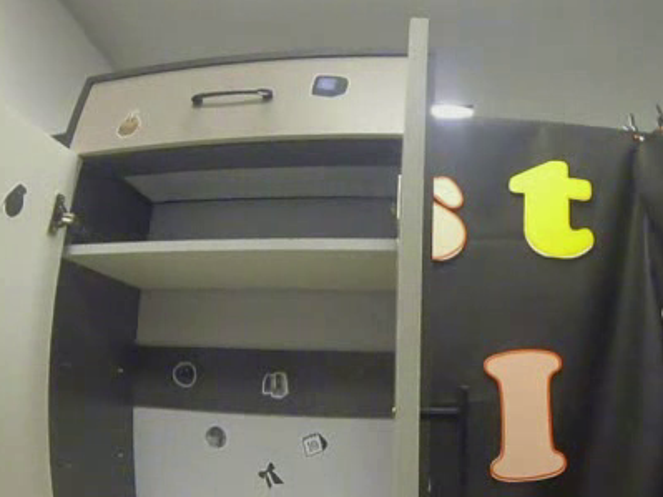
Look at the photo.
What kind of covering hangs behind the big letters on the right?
A black curtain or cloth
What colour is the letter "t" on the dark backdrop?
Bright yellow
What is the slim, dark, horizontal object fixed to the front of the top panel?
A handle
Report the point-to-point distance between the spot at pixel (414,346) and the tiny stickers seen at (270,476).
approx. 0.58 metres
